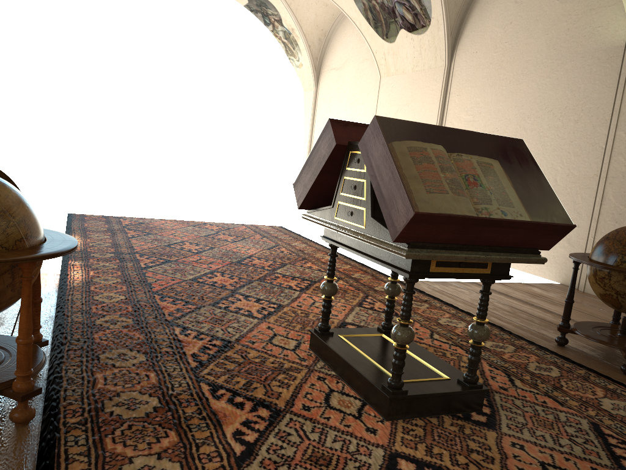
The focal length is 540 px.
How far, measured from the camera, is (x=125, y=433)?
3.04 meters

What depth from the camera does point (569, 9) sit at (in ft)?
31.9

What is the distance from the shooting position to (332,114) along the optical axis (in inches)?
733

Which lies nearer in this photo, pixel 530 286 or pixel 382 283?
pixel 382 283

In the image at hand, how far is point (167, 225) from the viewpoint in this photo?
1084cm

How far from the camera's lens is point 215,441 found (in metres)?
3.06

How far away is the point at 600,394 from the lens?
446 centimetres

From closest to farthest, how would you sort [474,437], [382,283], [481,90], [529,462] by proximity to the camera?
[529,462]
[474,437]
[382,283]
[481,90]

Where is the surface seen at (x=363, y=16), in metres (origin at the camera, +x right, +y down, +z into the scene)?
(1.38, -6.28, 14.87)

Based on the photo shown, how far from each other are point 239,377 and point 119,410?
36.5 inches

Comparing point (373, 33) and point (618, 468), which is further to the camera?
point (373, 33)

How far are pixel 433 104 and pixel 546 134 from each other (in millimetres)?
3695

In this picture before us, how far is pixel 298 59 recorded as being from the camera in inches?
793

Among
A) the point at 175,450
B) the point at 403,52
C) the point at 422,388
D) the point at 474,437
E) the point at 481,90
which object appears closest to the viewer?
the point at 175,450

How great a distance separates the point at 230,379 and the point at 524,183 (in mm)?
2450

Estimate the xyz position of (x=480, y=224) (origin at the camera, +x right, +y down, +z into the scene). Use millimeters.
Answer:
(999, -125, 3228)

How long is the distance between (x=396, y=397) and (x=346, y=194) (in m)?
1.45

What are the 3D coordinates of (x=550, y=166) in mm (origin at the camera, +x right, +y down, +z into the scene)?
(4360, -1450, 9951)

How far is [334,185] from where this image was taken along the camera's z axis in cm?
436

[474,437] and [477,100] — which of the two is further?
[477,100]

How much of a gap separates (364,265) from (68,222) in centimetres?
541

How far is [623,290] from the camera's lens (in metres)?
5.20

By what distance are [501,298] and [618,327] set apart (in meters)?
1.97
